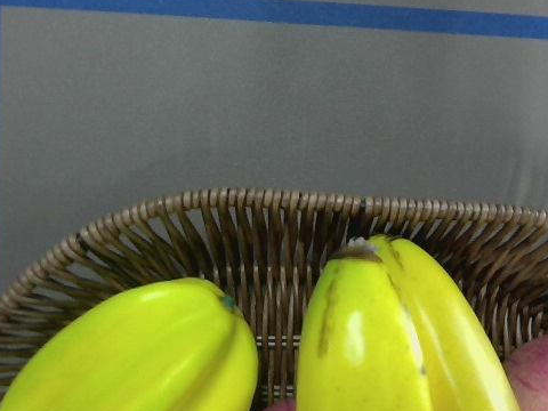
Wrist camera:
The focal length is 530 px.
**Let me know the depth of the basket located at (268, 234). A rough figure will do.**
approximately 21 centimeters

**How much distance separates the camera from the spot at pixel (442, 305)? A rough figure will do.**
approximately 15 centimeters

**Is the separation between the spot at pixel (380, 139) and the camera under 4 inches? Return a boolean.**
false

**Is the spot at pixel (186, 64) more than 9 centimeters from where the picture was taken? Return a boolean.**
true

